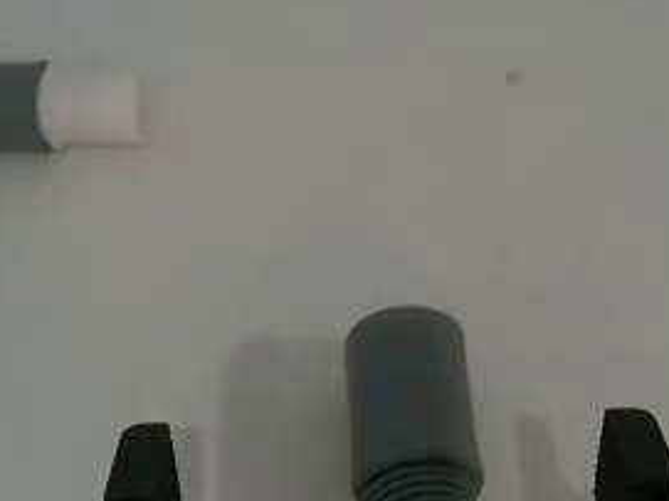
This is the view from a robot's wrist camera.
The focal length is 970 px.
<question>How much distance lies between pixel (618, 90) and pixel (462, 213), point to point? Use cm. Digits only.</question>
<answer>6.4</answer>
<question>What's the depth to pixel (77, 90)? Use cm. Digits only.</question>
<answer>26.5</answer>
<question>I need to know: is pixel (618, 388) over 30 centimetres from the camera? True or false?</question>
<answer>false</answer>
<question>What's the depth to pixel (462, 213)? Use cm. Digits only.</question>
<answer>25.4</answer>
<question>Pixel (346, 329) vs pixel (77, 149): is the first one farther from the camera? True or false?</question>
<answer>false</answer>
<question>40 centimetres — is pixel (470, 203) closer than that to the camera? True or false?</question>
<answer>true</answer>
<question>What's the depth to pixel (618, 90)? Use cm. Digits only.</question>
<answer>27.8</answer>
